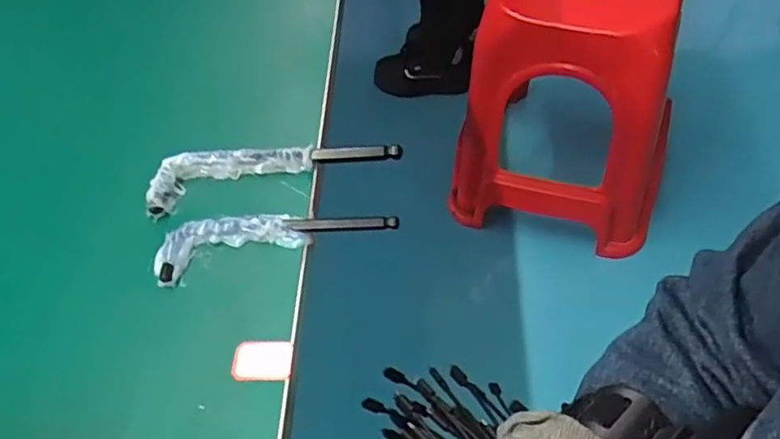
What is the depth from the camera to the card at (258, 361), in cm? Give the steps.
Edge pixels: (232, 361), (293, 361)
True span parallel to the image plane ≈ 3.6 cm
Span in pixels = 293 - 232 = 61 px
Focal length ≈ 630 px
Depth = focal length × true span / span in pixels = 630 × 3.6 / 61 = 37.2 cm
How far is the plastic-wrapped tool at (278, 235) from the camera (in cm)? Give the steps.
Edge pixels: (156, 278), (397, 216)
True span parallel to the image plane ≈ 16.8 cm
Span in pixels = √((397 - 156)² + (278 - 216)²) = 249 px
Depth = focal length × true span / span in pixels = 630 × 16.8 / 249 = 42.5 cm
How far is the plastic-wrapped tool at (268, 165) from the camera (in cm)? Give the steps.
Edge pixels: (146, 208), (399, 145)
True span parallel to the image plane ≈ 18.9 cm
Span in pixels = √((399 - 146)² + (208 - 145)²) = 261 px
Depth = focal length × true span / span in pixels = 630 × 18.9 / 261 = 45.6 cm
